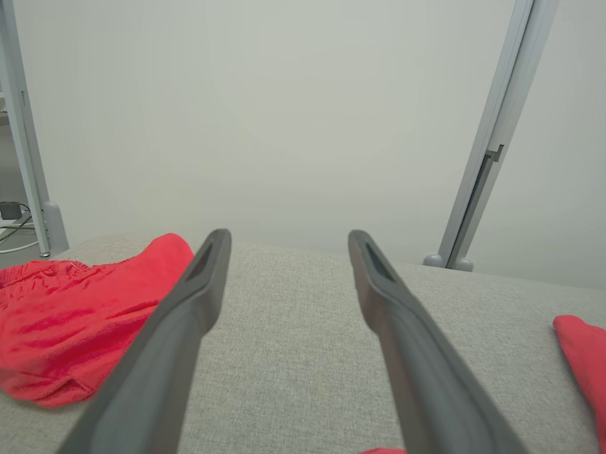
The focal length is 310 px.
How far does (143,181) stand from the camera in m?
0.720

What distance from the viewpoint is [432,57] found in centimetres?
55.5

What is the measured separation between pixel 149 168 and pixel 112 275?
1.685ft

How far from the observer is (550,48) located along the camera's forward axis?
529mm

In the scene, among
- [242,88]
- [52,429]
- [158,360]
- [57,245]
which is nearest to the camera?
[158,360]

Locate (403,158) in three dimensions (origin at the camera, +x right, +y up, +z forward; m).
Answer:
(0.207, 0.141, 0.638)

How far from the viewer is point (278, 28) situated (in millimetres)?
560

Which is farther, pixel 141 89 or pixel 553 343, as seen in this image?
pixel 141 89

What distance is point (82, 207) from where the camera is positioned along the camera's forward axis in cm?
76.9

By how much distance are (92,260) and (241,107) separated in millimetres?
403

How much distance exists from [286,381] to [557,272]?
76.0 centimetres

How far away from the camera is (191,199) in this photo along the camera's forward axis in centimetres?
72.7

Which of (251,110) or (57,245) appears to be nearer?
(251,110)

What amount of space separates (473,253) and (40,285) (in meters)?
0.769

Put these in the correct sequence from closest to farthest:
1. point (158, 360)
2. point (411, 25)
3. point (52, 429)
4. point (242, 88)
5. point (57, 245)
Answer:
point (158, 360)
point (52, 429)
point (411, 25)
point (242, 88)
point (57, 245)

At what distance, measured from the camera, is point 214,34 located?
0.574 metres

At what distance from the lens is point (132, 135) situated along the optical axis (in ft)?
2.215

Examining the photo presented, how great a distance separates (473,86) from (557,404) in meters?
0.536

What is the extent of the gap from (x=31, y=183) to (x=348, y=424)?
951 millimetres

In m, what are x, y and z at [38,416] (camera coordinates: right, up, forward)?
(-0.175, -0.126, 0.196)

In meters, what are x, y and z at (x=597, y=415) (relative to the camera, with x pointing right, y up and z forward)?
(0.211, -0.135, 0.214)

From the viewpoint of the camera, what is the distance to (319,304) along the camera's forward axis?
0.323 metres

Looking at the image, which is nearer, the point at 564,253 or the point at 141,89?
the point at 141,89
